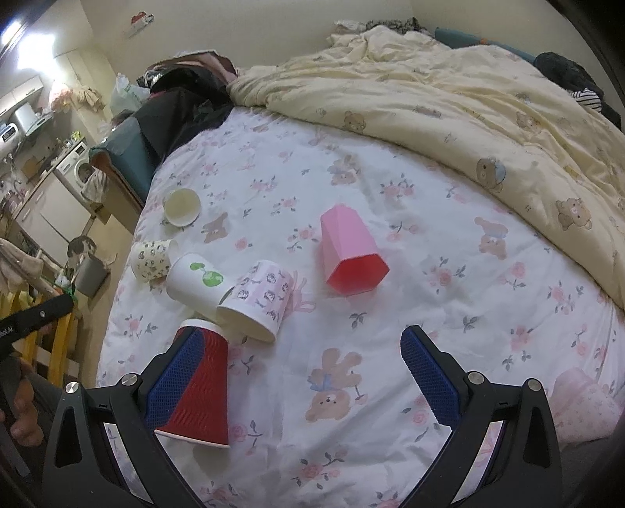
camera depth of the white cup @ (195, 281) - 25 cm
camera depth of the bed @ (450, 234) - 26 cm
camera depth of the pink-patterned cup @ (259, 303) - 22 cm
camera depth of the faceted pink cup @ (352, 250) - 23 cm
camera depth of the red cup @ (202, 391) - 18 cm
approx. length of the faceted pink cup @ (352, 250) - 11 cm
